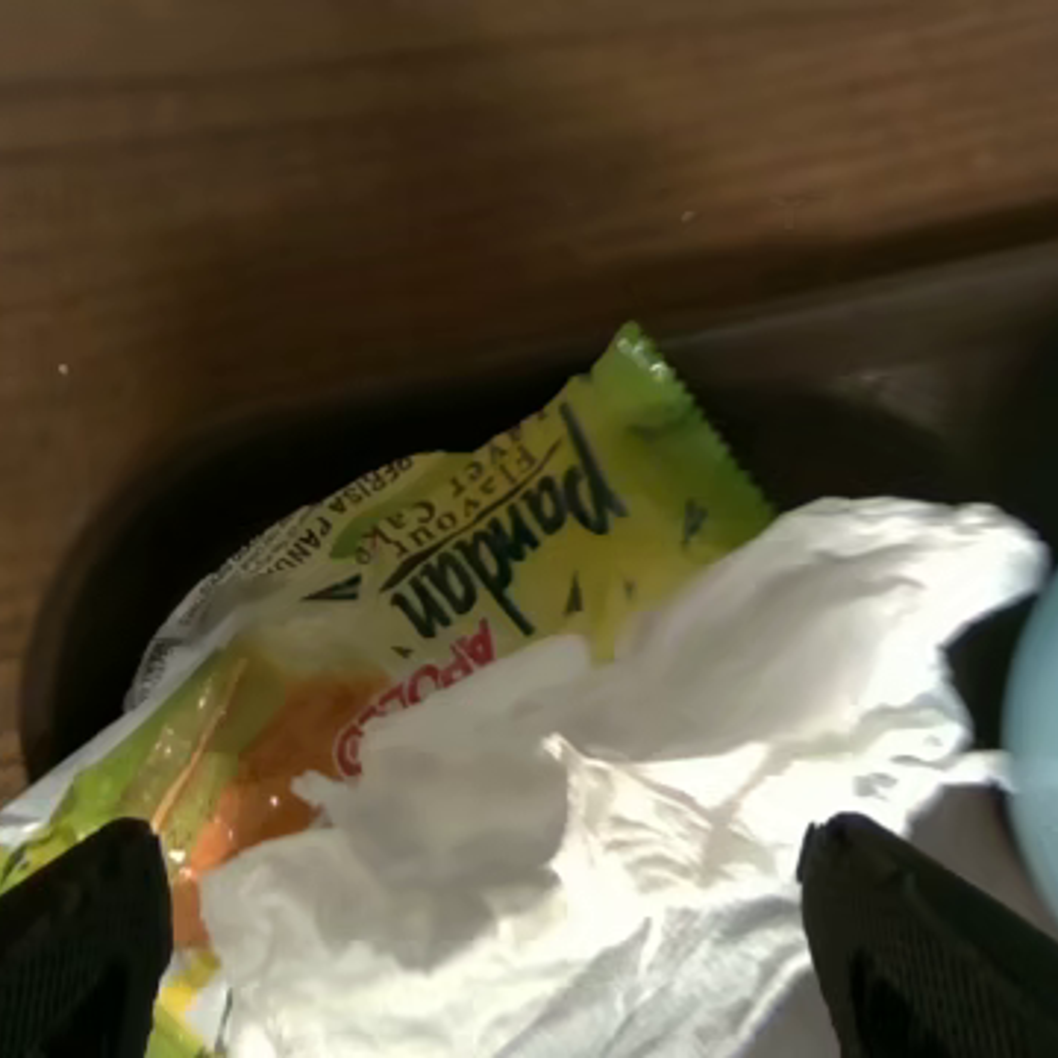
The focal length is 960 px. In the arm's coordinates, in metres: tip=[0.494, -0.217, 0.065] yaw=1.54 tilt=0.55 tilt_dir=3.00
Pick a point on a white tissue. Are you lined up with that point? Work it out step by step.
White tissue: at (536, 906)
Spot straight below the gripper: (456, 806)
Offset right in the picture ≈ 0.010 m
Offset up in the picture ≈ -0.014 m
Picture right, in the arm's axes = (cos(yaw), sin(yaw)) = (cos(1.54), sin(1.54)) = (0.031, 1.000)
Picture up, in the arm's axes = (-sin(yaw), cos(yaw)) = (-1.000, 0.031)
Move = offset right × picture right + offset up × picture up = 0.010 × (0.031, 1.000) + (-0.014) × (-1.000, 0.031) = (0.014, 0.010) m
Target = tip + move = (0.494, -0.217) + (0.014, 0.010) = (0.508, -0.207) m
Distance to move = √(0.014² + 0.010²) = 0.017 m
Lined up (within 0.02 m)? 0.017 < 0.02, so yes
